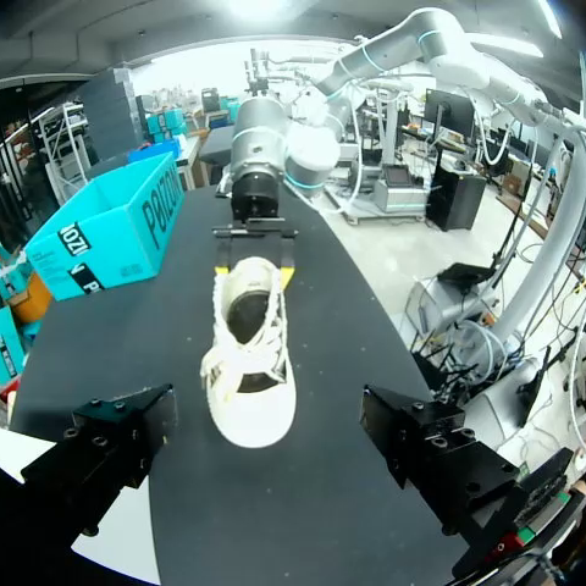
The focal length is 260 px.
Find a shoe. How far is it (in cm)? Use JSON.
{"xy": [244, 369], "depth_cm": 24.2}
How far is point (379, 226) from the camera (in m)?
1.870
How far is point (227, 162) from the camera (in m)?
1.259
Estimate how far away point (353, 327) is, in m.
0.349
